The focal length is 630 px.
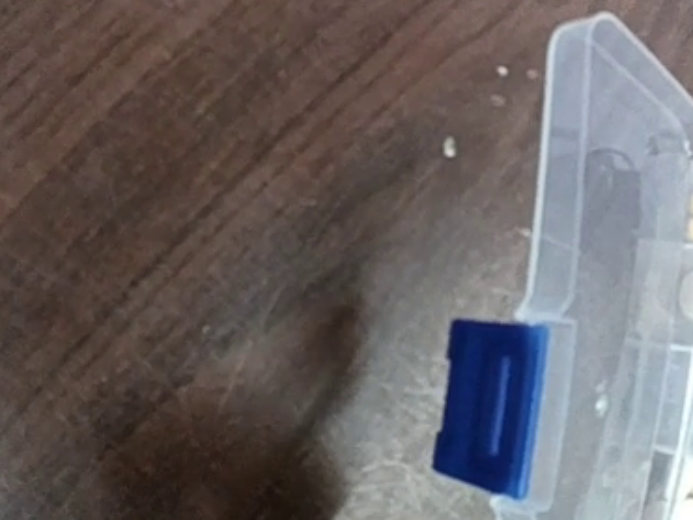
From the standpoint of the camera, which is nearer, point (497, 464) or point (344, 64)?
point (497, 464)

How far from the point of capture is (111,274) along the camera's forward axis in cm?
10.1

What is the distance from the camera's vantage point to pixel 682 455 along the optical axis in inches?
4.86

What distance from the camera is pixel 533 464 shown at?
8.4 cm

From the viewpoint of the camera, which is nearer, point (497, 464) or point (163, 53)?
point (497, 464)

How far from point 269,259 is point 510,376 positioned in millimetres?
47

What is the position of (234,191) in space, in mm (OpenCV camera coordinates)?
(-19, -12, 108)

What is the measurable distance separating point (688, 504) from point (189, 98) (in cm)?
14.1

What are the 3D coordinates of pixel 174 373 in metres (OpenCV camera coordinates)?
(-0.029, 0.019, 0.104)

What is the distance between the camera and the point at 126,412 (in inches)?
3.98

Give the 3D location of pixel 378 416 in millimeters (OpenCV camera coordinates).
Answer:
(6, 29, 115)

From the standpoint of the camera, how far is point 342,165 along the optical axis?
0.373 ft

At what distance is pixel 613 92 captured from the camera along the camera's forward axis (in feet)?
0.31

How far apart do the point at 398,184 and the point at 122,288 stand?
0.176 feet

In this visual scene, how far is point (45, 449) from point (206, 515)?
0.100 feet

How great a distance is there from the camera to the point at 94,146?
0.10 m

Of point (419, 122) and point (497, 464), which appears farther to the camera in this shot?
point (419, 122)

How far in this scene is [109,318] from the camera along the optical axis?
10.1cm

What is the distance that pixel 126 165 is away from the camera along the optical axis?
0.10 metres

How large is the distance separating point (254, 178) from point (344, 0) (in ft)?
0.13

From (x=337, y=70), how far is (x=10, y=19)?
0.06 m
